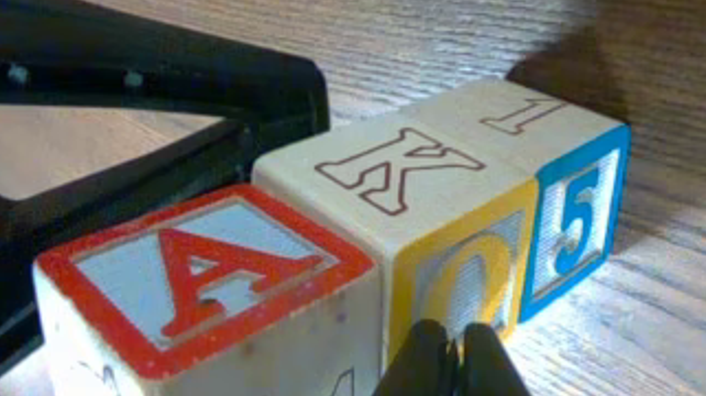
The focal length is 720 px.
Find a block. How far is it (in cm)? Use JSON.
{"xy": [214, 302], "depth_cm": 8.0}
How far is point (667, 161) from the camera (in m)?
0.126
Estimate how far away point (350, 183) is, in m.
0.101
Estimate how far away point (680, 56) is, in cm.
12.0
